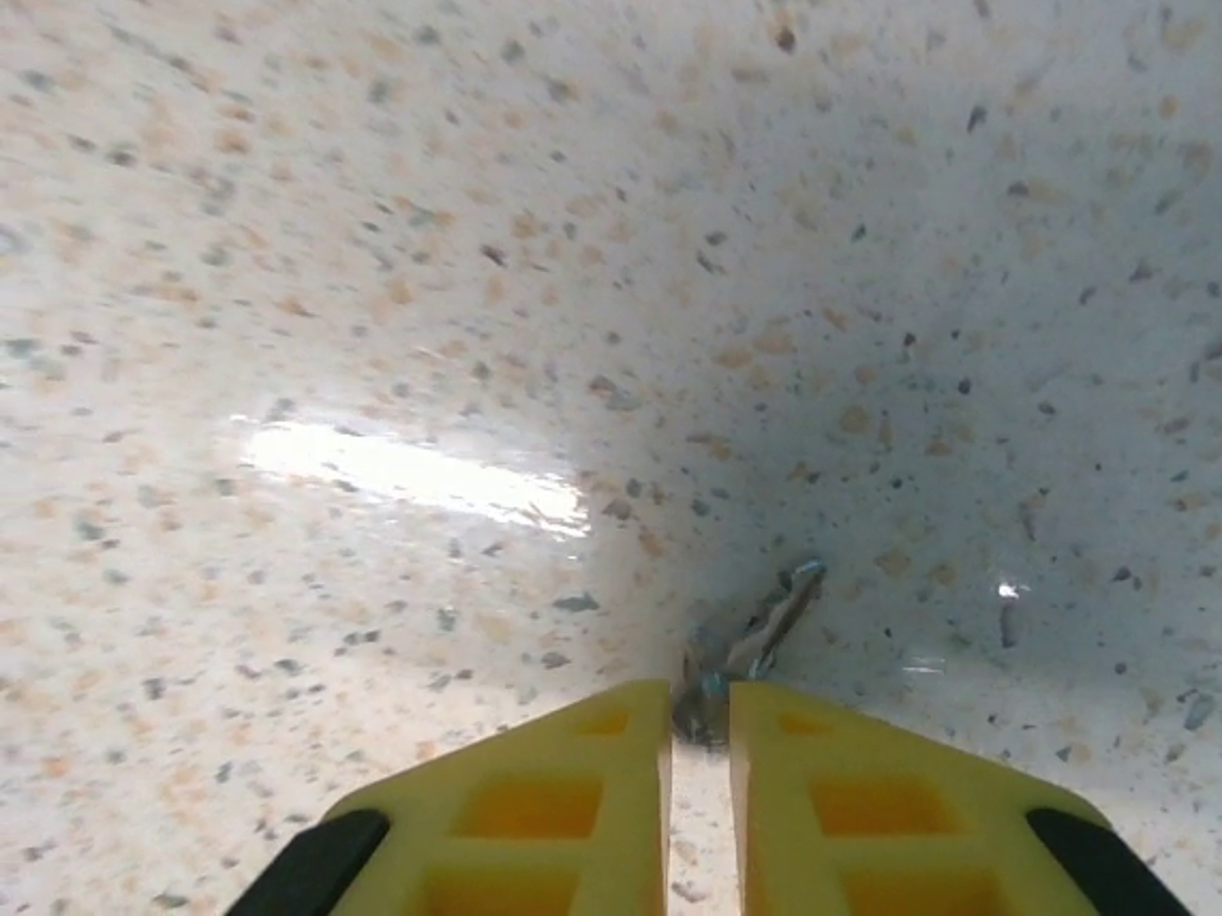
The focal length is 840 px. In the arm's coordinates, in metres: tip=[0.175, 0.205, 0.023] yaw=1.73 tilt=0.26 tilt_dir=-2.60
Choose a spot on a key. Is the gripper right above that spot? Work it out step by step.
Key: at (758, 628)
Going straight down, the gripper lands at: (711, 652)
Gap right in the picture ≈ 0.007 m
Gap up in the picture ≈ 0.003 m
Picture right, in the arm's axes = (cos(yaw), sin(yaw)) = (cos(1.73), sin(1.73)) = (-0.159, 0.987)
Picture up, in the arm's axes = (-sin(yaw), cos(yaw)) = (-0.987, -0.159)
Move = gap right · picture right + gap up · picture up = 0.007 · (-0.159, 0.987) + 0.003 · (-0.987, -0.159) = (-0.004, 0.006) m
New position = tip + move = (0.175, 0.205) + (-0.004, 0.006) = (0.171, 0.211) m
Distance to move = √((-0.004)² + 0.006²) = 0.007 m
Lined up (within 0.02 m)? 0.007 < 0.02, so yes
